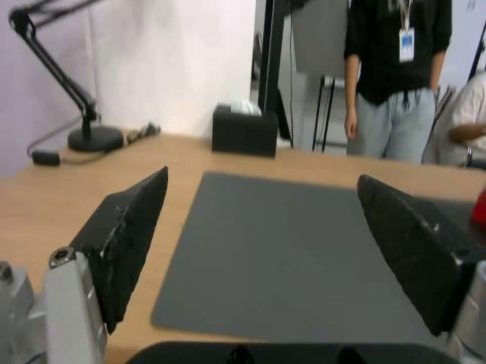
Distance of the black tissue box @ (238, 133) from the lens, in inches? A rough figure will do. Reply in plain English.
From where the picture was taken, the black tissue box @ (238, 133) is about 29 inches away.
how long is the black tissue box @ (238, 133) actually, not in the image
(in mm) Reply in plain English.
The longest side of the black tissue box @ (238, 133) is approximately 196 millimetres.
